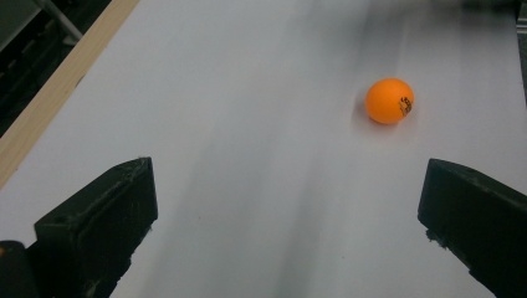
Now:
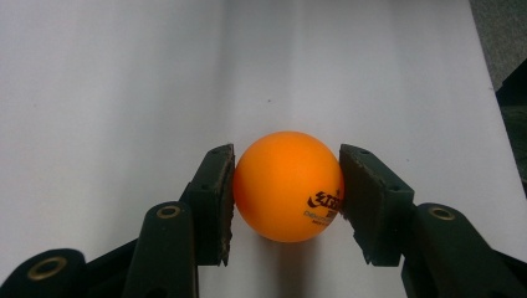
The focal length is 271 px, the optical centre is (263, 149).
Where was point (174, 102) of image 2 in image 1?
[329, 69]
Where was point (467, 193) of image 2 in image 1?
[492, 131]
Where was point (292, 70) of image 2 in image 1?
[396, 62]
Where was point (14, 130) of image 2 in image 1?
[248, 72]
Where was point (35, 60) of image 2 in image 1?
[260, 44]
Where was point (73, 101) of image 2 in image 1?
[277, 63]
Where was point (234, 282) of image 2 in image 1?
[351, 148]
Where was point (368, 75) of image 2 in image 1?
[441, 68]
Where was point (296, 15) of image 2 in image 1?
[403, 36]
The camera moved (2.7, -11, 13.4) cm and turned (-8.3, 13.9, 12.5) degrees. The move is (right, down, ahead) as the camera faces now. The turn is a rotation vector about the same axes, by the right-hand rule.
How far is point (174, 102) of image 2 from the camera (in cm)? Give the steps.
Match in image 1: (329, 69)
Lens distortion: small
Without the rotation = (329, 69) rotated by (8.3, -13.9, -12.5) degrees = (240, 21)
Shift in y = 21 - 102 = -81 px
Pixels from centre = 21 - 149 = -128 px
Depth = (focal length * move down - pixels from centre * move ahead) / shift = (271 * (-11) - (-128) * 13.4) / (-81) = (-2981 - (-1715.2)) / (-81) = -1265.8 / (-81) = 15.6 cm
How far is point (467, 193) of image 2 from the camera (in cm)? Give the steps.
Match in image 1: (492, 131)
Lens distortion: small
Without the rotation = (492, 131) rotated by (8.3, -13.9, -12.5) degrees = (390, 60)
Shift in y = 60 - 193 = -133 px
Pixels from centre = 60 - 149 = -89 px
Depth = (focal length * move down - pixels from centre * move ahead) / shift = (271 * (-11) - (-89) * 13.4) / (-133) = (-2981 - (-1192.6)) / (-133) = -1788.4 / (-133) = 13.4 cm
